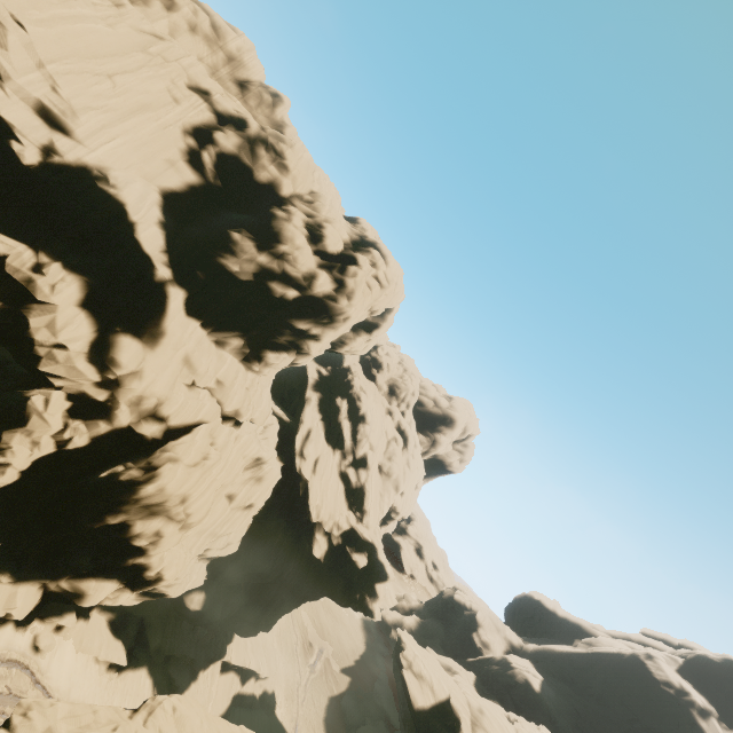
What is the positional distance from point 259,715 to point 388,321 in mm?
47548

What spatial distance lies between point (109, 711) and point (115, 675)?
1441 centimetres

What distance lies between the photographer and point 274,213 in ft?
94.6

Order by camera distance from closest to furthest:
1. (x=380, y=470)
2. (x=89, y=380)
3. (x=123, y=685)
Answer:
(x=89, y=380), (x=123, y=685), (x=380, y=470)

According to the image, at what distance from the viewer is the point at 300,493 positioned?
1547 inches

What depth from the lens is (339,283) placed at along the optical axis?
3006 cm

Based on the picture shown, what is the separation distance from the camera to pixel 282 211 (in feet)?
96.6

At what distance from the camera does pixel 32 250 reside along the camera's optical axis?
20.6 metres

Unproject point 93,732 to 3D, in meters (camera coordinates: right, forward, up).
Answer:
(-12.38, 16.61, -16.58)

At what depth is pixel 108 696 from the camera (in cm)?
2748

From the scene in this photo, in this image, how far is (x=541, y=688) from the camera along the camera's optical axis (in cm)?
5722

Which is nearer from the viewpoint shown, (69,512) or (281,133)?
(69,512)

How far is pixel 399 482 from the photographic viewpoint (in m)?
50.1

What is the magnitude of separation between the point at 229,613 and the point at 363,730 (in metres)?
32.1

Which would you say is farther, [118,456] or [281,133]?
[281,133]

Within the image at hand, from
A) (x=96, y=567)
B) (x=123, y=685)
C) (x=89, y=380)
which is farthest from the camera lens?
(x=123, y=685)

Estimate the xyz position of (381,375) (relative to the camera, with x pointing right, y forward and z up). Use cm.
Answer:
(253, 5994, -140)

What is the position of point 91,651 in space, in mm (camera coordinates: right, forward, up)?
(-20750, 27609, -21440)

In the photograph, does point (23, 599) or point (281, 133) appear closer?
point (23, 599)

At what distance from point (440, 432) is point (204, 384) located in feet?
187

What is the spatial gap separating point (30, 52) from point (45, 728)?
3341cm

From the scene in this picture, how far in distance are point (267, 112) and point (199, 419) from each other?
96.0 ft

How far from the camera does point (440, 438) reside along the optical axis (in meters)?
73.4
